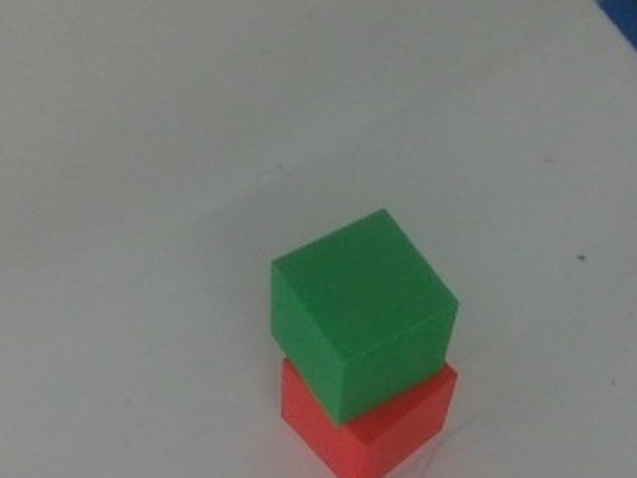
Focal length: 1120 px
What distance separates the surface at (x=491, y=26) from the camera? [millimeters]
648

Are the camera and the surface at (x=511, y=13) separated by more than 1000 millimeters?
no

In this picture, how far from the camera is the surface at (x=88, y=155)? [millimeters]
593

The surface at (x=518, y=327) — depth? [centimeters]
52.0

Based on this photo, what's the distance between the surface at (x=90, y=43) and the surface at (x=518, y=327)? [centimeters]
29.3

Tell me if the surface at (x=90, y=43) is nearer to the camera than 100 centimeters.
yes

